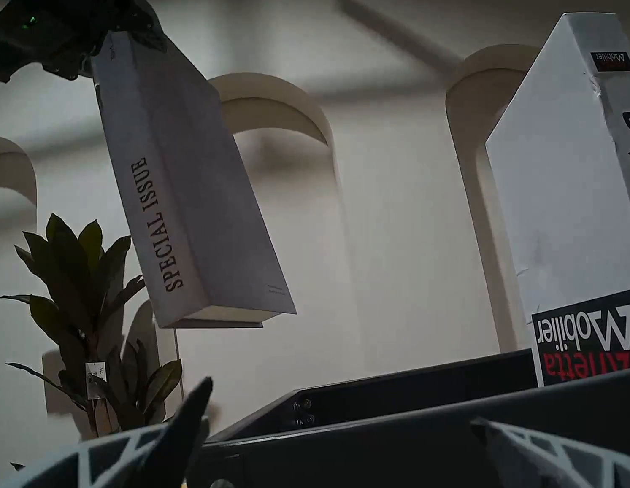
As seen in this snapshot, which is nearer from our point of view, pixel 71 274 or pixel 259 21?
pixel 71 274

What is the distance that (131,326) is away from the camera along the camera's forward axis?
1.550 meters

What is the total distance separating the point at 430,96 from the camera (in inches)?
70.44

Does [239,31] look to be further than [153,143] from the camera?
Yes

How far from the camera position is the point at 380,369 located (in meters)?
1.477

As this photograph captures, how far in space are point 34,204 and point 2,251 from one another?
272 millimetres

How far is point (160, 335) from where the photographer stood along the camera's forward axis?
1.579 meters

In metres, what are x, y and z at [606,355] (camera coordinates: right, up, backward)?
(0.184, -0.067, -0.231)

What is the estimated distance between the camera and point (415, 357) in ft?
4.859

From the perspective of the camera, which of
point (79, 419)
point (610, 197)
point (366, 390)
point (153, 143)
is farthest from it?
point (79, 419)

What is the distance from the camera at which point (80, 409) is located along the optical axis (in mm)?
1366

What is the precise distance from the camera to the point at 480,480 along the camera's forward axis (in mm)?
153

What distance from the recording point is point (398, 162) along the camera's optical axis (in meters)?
1.706

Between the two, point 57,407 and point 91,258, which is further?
point 57,407

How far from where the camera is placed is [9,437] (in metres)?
1.612

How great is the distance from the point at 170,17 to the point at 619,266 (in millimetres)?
2235

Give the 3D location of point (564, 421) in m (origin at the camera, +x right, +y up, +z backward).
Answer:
(0.109, -0.075, -0.158)

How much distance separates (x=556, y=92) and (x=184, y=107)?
0.917 ft

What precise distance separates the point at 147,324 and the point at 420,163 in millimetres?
1248

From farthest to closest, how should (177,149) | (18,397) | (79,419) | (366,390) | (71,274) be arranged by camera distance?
(18,397), (79,419), (71,274), (366,390), (177,149)

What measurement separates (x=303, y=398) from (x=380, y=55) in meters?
1.739

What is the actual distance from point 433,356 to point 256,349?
730 millimetres

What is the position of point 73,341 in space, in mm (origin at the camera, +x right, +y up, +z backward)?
(-804, -306, -1307)
